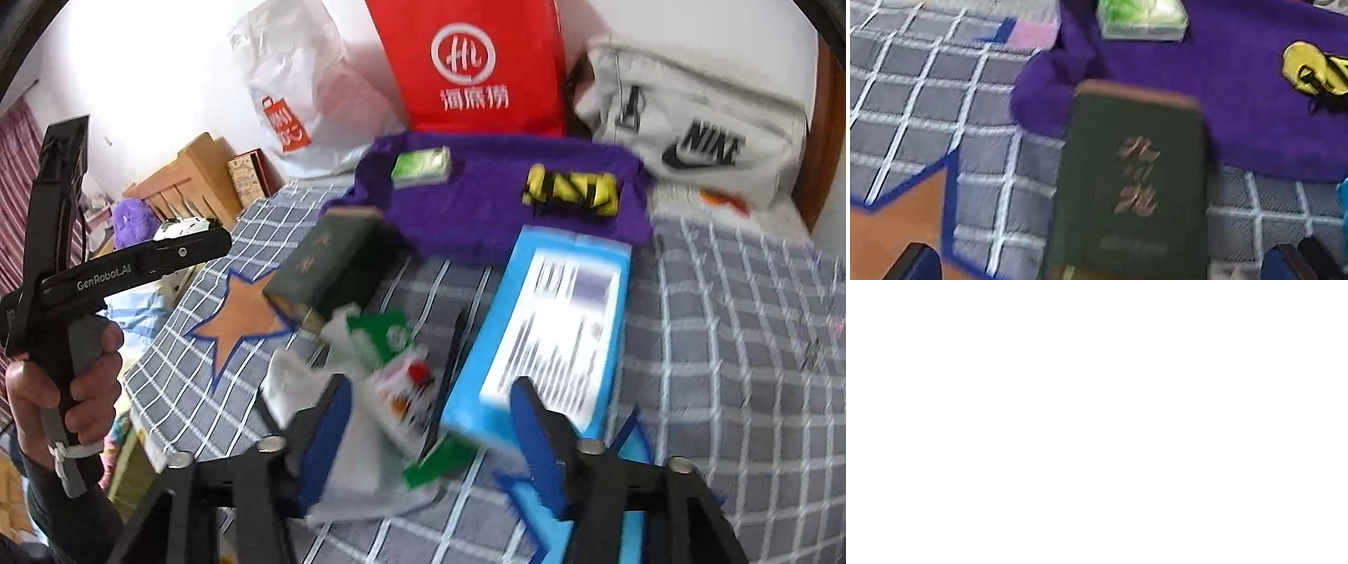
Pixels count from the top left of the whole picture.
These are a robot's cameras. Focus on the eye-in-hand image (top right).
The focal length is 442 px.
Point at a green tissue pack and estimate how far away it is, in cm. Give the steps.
Location: (1142, 13)
Opposite edges: (1095, 11), (1187, 14)
Apparent size = √((1187 − 1095)² + (14 − 11)²) = 92 px
Physical size ≈ 8.3 cm
Distance from the camera = focal length × physical size ÷ apparent size = 442 × 8.3 ÷ 92 = 39.9 cm
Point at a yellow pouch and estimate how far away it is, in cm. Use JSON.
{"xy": [1332, 76], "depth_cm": 37.1}
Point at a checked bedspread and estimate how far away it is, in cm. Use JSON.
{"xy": [880, 90], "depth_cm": 30.7}
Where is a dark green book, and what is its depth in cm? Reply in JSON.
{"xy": [1130, 196], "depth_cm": 21.3}
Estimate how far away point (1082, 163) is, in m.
0.223
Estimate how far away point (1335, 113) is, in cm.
36.3
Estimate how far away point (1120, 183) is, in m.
0.218
